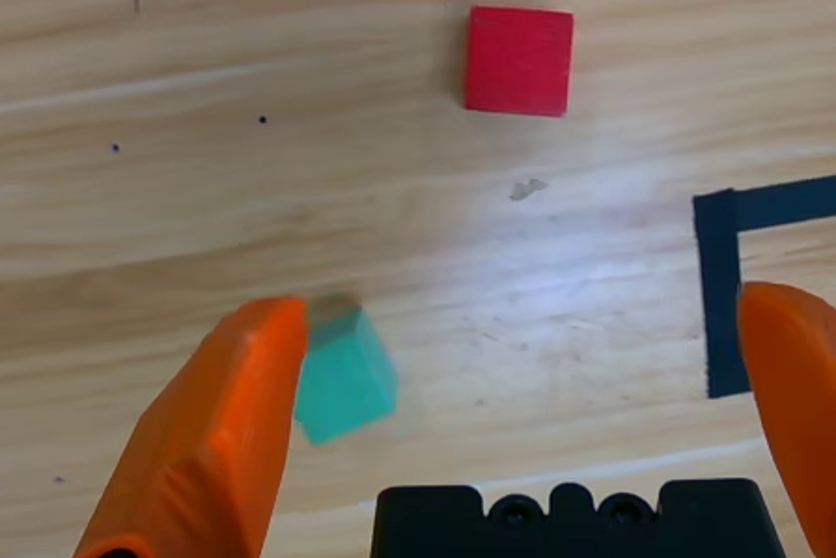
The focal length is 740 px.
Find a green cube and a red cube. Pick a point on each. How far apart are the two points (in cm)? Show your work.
Green cube: at (348, 379), depth: about 31.1 cm
Red cube: at (521, 45), depth: about 28.4 cm
Gap across the image: about 15.1 cm
Depth gap = 31.1 - 28.4 = 2.7 cm
Total distance = sqrt(gap across the image^2 + depth gap^2) = sqrt(15.1^2 + 2.7^2) = 15.3 cm
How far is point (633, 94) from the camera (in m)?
0.33
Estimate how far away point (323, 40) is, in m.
0.32
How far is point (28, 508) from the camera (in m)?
0.36
